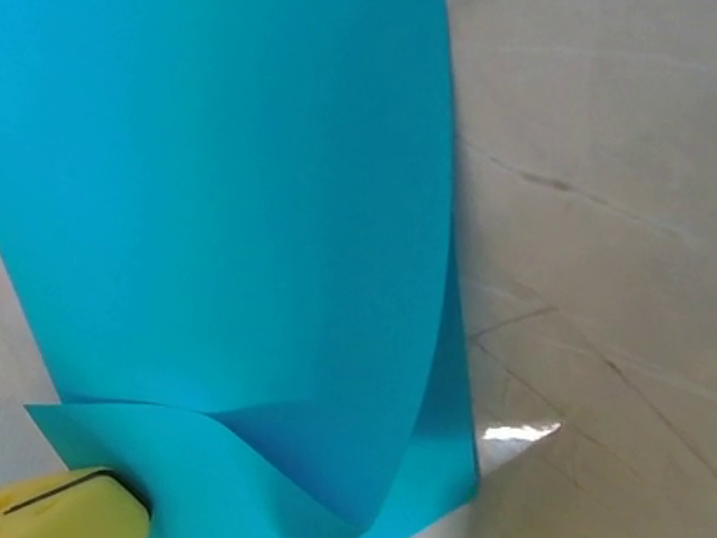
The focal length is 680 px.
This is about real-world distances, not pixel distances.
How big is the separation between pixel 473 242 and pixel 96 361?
83 millimetres

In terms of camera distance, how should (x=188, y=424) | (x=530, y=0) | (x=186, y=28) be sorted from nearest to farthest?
(x=530, y=0) → (x=186, y=28) → (x=188, y=424)

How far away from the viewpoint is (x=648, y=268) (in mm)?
68

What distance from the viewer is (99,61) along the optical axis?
96 mm

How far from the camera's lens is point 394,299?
0.082m

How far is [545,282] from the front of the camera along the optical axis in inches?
2.91

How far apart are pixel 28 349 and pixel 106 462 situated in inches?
1.27

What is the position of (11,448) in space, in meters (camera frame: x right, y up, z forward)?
(-0.094, -0.049, 0.175)

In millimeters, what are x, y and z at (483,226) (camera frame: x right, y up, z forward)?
(13, 4, 76)

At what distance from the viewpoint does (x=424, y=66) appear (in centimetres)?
7.1

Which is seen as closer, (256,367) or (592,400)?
(592,400)

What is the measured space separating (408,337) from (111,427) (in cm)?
7.7

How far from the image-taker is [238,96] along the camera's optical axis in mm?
85

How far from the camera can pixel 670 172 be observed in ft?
0.209

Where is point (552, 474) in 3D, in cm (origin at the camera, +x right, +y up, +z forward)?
(2.4, -2.5, 8.2)

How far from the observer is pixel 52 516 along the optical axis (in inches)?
4.81

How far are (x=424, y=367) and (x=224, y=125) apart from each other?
0.039 metres

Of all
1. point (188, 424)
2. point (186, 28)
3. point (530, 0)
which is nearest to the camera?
point (530, 0)

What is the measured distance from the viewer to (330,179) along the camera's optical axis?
0.267ft

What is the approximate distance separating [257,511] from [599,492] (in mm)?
57

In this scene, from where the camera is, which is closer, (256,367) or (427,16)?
(427,16)
